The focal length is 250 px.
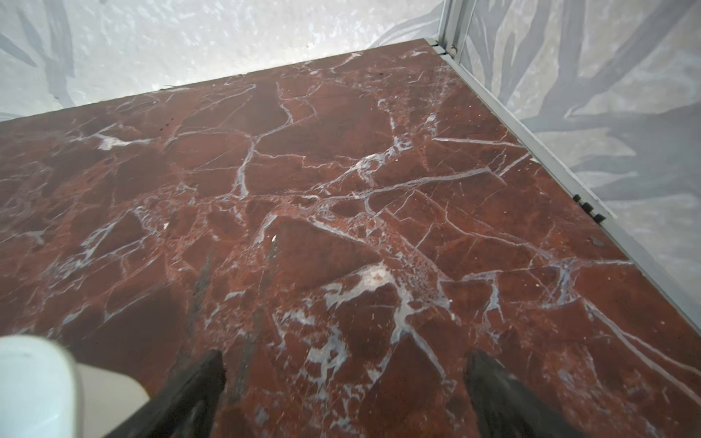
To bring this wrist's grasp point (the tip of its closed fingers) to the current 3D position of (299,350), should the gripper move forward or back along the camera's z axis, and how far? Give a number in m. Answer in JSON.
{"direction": "forward", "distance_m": 0.062}

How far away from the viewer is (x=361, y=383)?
0.472ft

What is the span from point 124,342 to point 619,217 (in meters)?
0.426

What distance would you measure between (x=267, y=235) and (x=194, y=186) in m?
0.101

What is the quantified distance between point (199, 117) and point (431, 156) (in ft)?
0.917

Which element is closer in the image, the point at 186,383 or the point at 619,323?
the point at 186,383

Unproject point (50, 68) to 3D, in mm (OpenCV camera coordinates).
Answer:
(-403, -198, 342)

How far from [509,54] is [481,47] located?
0.058m

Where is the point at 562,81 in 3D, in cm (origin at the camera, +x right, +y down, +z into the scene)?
(23.7, -13.9, 26.4)

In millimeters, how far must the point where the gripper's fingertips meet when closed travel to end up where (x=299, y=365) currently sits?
70

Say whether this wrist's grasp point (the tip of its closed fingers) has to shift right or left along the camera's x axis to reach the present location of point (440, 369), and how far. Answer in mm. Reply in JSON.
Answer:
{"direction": "right", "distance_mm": 59}

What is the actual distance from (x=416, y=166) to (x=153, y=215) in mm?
248

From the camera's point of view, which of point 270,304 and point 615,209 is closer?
point 270,304

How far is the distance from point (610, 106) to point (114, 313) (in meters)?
0.446

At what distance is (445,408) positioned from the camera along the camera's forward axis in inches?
5.30

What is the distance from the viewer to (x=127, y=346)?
0.544 feet

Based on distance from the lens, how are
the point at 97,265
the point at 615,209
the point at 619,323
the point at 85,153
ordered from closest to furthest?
the point at 619,323 → the point at 97,265 → the point at 615,209 → the point at 85,153

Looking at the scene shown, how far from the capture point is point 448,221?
0.654 feet

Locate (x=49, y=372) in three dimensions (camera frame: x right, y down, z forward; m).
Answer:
(-0.117, 0.057, 0.099)

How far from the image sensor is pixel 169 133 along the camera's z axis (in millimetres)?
294

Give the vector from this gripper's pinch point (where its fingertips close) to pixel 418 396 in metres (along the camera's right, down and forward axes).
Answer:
(0.044, 0.042, 0.044)

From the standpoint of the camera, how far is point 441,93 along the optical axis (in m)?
0.295

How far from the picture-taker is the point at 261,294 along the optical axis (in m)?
0.178

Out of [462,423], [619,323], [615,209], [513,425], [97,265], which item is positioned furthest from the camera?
[615,209]

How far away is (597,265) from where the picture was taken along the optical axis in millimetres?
171

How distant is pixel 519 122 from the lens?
323 millimetres

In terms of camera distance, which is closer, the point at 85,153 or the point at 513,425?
the point at 513,425
